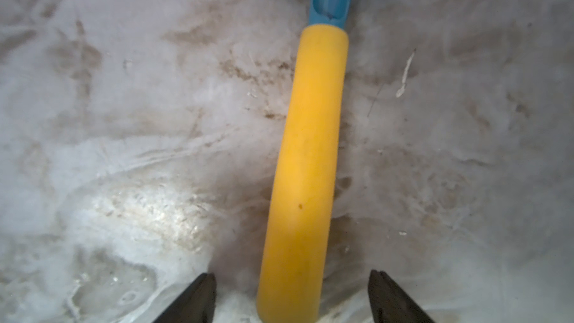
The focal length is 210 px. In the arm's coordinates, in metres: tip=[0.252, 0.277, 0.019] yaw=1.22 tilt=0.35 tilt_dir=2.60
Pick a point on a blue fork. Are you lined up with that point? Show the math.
Blue fork: pixel (305, 172)
Spot straight below the gripper: (295, 283)
Offset right in the image: about 0.001 m
Offset up in the image: about 0.049 m
Image right, in the arm's axes = (cos(yaw), sin(yaw)) = (cos(1.22), sin(1.22)) = (0.344, 0.939)
Image up, in the arm's axes = (-sin(yaw), cos(yaw)) = (-0.939, 0.344)
Move = offset right * image right + offset up * image up = 0.001 * (0.344, 0.939) + 0.049 * (-0.939, 0.344) = (-0.046, 0.018) m
Goal = tip + move = (0.252, 0.277) + (-0.046, 0.018) = (0.206, 0.295) m
Length of the move = sqrt((-0.046)^2 + 0.018^2) = 0.049 m
Lined up (within 0.02 m)? 0.049 >= 0.02, so no
